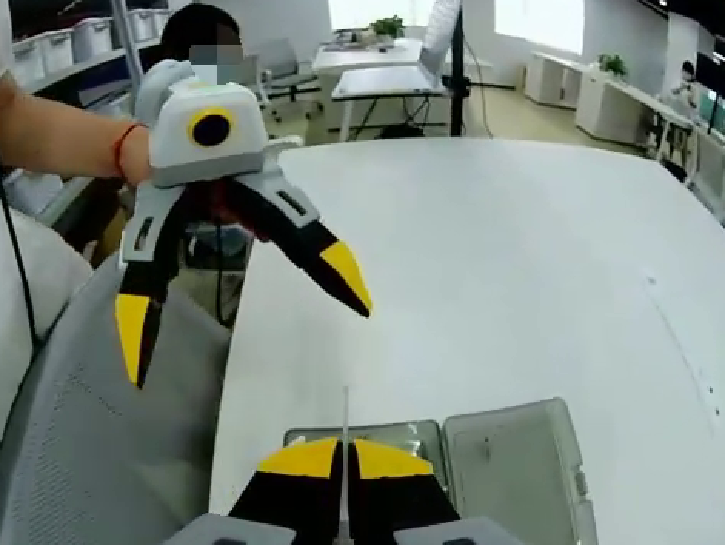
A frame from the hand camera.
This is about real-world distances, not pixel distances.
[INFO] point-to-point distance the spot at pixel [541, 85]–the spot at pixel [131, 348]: 15.9 feet.
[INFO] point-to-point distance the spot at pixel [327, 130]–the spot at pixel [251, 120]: 9.7 feet.
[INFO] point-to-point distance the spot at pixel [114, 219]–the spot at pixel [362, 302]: 5.4 feet.
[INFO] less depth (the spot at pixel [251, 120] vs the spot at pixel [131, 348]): The spot at pixel [131, 348].
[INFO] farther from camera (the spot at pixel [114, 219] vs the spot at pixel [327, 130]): The spot at pixel [327, 130].
